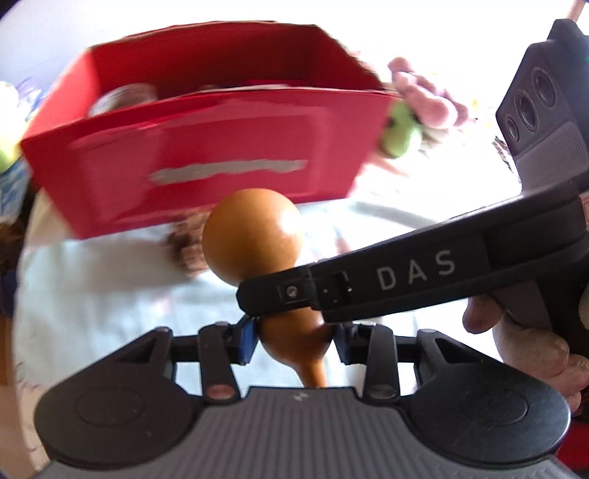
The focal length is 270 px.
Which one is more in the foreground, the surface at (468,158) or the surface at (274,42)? The surface at (274,42), I think.
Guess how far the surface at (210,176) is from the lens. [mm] Roughly 213 mm.
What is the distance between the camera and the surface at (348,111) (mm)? That's 202 mm.
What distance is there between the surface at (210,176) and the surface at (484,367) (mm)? roughly 220 mm
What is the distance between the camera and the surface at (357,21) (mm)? Roughly 583 mm from the viewpoint.
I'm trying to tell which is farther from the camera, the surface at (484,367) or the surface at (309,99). The surface at (309,99) is the farther one.
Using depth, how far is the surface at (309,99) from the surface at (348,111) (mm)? I'd say 37 mm.
